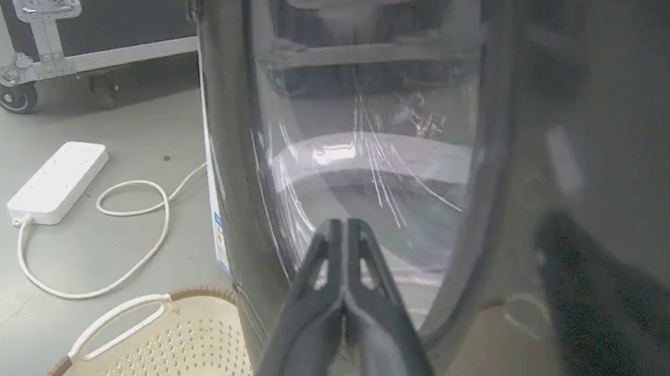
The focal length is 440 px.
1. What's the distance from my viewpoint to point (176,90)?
50.7 inches.
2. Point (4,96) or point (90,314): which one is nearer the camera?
Point (90,314).
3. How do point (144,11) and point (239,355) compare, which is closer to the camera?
Point (239,355).
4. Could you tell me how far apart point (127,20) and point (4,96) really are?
14.8 inches.
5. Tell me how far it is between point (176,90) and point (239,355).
37.8 inches.
